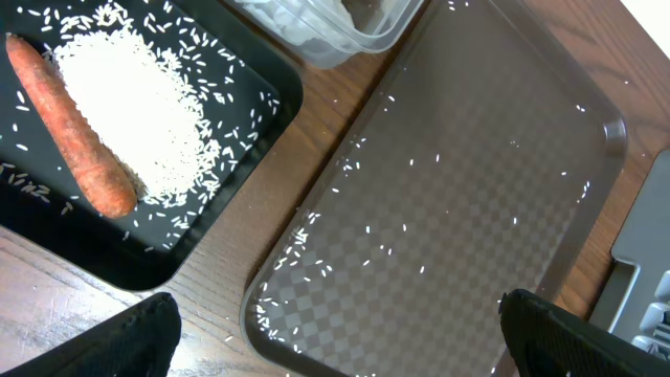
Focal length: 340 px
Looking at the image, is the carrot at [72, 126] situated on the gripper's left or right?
left
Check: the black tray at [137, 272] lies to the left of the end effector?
yes
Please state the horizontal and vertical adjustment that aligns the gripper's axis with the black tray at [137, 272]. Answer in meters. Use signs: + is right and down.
-0.142, 0.087
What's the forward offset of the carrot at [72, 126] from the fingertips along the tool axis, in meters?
0.141
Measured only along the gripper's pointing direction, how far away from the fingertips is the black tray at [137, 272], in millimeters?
119
